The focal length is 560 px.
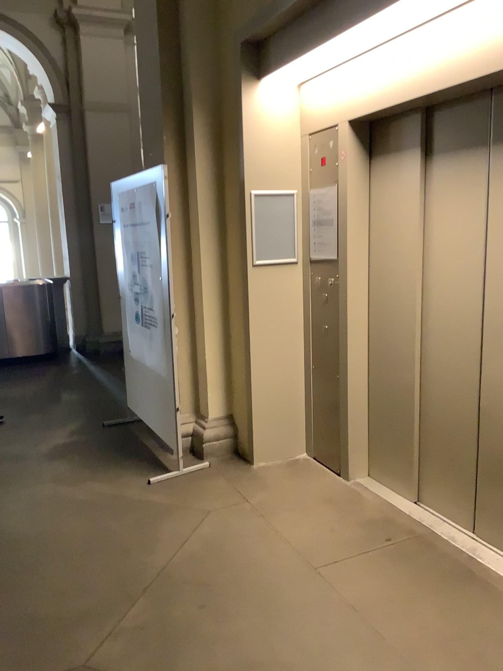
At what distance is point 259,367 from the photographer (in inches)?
143

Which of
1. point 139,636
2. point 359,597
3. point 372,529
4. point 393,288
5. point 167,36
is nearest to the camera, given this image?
point 139,636

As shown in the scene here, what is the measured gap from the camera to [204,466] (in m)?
3.71

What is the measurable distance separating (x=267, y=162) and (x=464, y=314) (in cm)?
153

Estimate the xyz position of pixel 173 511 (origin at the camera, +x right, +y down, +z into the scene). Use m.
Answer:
(-0.44, 0.99, 3.12)

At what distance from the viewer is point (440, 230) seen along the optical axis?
2748mm

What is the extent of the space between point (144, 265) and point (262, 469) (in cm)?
158

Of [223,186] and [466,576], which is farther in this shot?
[223,186]

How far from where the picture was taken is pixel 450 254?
271cm

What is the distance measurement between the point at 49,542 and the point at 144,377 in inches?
57.9

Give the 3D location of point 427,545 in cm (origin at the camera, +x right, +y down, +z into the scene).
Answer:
(85, 103, 270)

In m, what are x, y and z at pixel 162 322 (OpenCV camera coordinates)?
(-0.62, -0.08, 3.84)

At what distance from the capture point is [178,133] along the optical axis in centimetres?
372

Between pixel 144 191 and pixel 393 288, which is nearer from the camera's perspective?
pixel 393 288

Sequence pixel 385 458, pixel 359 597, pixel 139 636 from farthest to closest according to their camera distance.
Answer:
1. pixel 385 458
2. pixel 359 597
3. pixel 139 636

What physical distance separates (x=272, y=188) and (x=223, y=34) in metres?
1.01

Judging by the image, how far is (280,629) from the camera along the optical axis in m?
2.16

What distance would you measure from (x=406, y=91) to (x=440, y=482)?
197cm

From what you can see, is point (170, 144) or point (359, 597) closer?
point (359, 597)

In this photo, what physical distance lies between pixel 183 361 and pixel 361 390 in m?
1.29

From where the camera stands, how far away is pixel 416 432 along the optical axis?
3070 mm

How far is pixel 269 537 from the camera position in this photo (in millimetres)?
2816

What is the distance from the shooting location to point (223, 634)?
214 cm
